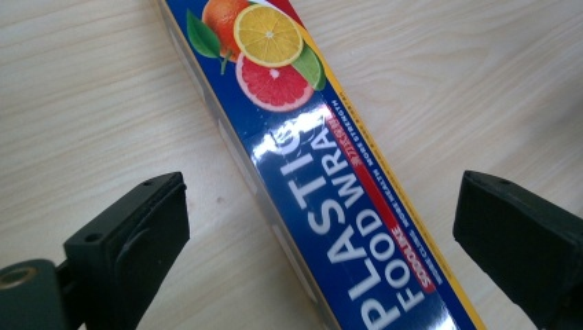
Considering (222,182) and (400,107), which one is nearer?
(222,182)

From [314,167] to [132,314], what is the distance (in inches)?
2.85

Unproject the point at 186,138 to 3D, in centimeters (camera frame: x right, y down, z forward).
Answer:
(-5.6, -1.4, 15.9)

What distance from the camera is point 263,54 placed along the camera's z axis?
0.122 meters

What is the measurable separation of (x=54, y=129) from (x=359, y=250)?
0.509ft

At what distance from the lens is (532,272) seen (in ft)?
0.222

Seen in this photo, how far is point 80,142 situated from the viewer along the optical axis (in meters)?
0.148

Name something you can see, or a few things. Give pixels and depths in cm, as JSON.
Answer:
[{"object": "box", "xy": [323, 171], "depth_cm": 11.3}]

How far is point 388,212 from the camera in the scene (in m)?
0.114

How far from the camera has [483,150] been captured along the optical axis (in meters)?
0.200

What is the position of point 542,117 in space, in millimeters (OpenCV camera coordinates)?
(185, -35, 218)

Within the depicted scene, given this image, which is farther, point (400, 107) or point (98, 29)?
point (400, 107)

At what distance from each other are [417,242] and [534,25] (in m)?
0.243

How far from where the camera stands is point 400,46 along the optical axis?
20.6 cm

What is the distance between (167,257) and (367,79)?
0.161 meters

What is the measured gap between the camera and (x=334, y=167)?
11.4cm

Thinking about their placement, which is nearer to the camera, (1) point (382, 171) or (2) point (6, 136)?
(1) point (382, 171)

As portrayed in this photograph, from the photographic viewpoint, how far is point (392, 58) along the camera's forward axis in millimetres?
202
